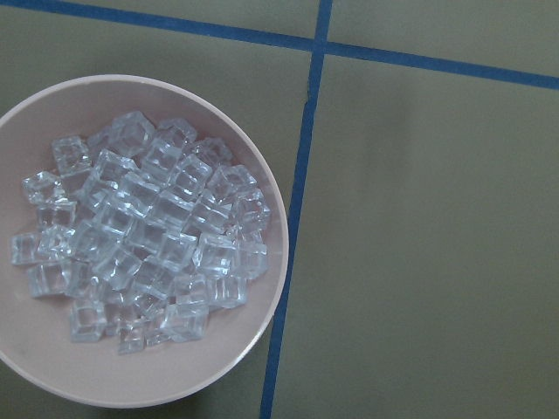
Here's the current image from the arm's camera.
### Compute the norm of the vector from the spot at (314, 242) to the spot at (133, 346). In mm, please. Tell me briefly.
It's about 162mm.

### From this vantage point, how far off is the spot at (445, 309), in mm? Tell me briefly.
Estimated at 353mm.

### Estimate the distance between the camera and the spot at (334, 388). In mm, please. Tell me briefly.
Approximately 355mm.

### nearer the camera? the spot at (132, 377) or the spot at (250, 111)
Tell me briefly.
The spot at (132, 377), by the look of it.

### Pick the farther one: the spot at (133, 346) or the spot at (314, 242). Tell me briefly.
Looks like the spot at (314, 242).

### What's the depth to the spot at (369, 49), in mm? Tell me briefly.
Around 332mm.

